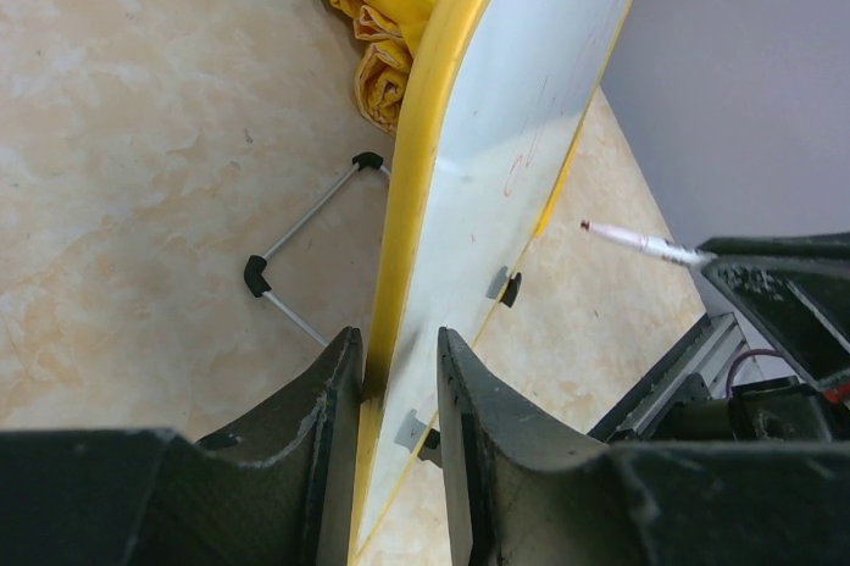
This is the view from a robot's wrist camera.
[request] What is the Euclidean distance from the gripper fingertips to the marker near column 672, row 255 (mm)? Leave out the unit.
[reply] 180
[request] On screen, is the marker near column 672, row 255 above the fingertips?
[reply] yes
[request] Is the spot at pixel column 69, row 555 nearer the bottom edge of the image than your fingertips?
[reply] yes
